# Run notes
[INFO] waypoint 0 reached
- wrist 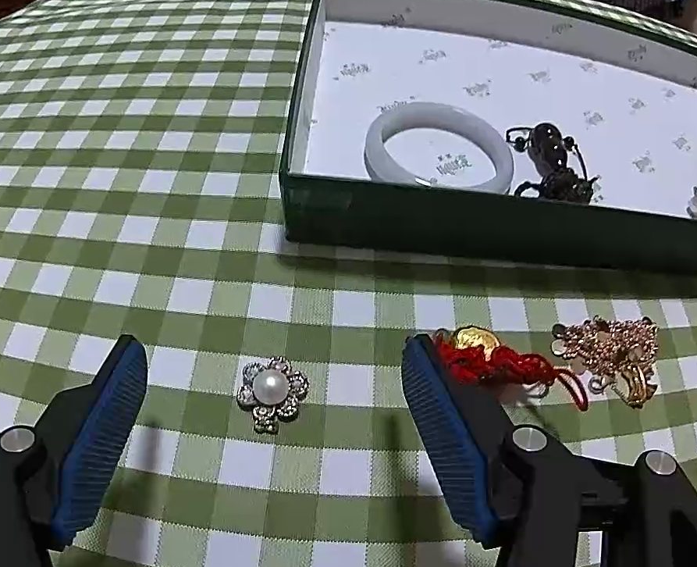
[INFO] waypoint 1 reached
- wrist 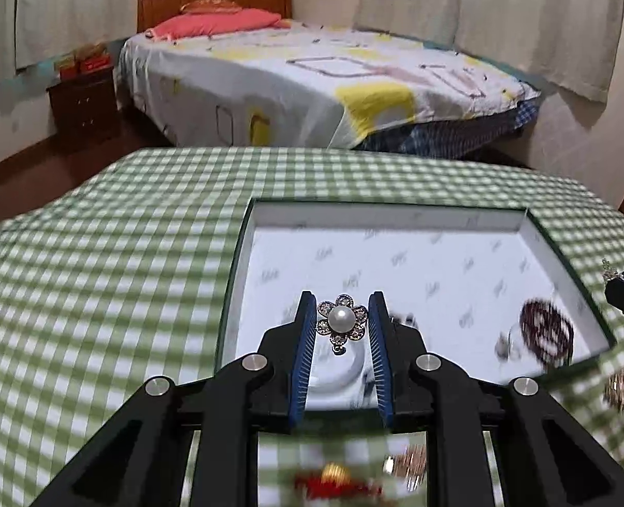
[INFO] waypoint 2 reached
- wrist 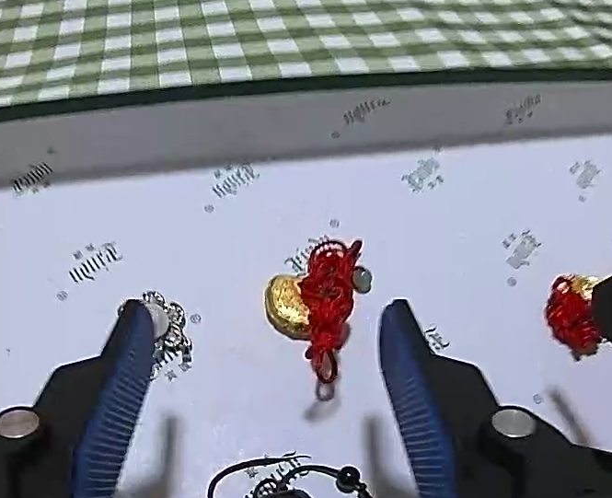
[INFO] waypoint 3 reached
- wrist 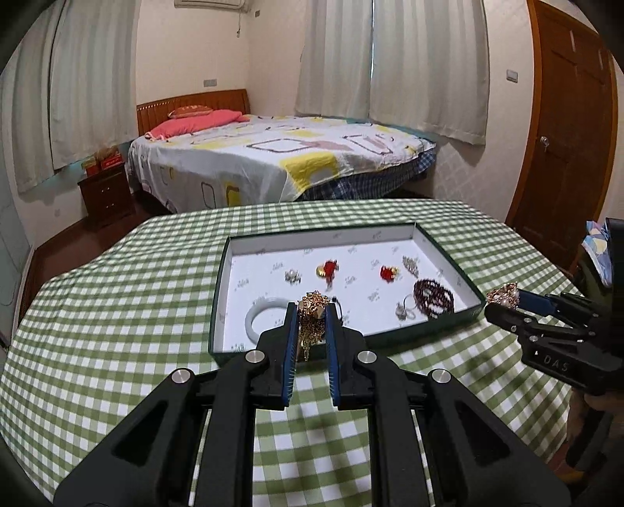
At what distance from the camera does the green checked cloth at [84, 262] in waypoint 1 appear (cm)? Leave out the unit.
28.2
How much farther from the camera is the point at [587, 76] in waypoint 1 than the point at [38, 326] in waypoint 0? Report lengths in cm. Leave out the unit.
76.5
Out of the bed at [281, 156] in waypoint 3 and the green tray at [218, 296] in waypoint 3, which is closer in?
green tray
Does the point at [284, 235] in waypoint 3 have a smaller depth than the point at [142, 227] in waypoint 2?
no
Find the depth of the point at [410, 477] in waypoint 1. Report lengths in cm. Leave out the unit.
16.1
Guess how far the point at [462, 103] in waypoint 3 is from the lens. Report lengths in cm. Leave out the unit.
114.8
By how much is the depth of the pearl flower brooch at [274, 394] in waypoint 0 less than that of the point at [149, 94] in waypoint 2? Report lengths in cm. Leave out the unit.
4.1
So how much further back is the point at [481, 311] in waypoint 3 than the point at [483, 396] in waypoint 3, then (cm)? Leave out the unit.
7.9
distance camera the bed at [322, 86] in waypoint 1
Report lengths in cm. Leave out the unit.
52.9
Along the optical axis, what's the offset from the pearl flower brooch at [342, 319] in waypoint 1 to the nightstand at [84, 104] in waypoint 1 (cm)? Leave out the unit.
129.4
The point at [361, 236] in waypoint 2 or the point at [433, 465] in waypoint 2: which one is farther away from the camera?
point at [361, 236] in waypoint 2
